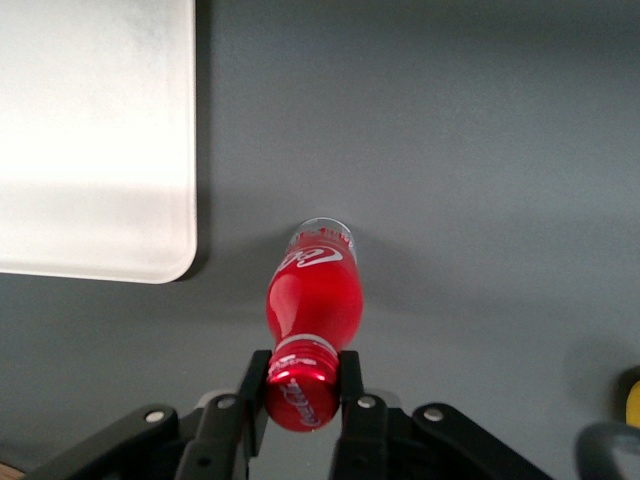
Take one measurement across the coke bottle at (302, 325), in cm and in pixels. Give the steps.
Physical size ≈ 4.4 cm
Opposite edges: (268, 325), (359, 325)
Size in pixels = 359 - 268 = 91 px
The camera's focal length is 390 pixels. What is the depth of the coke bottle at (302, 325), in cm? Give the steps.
Depth = focal length * physical size / size in pixels = 390 * 4.4 / 91 = 18.9 cm
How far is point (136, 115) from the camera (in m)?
0.280
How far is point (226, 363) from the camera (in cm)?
33.4
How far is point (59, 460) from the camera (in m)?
0.086
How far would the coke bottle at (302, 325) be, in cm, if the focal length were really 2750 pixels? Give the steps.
Depth = focal length * physical size / size in pixels = 2750 * 4.4 / 91 = 133.0 cm
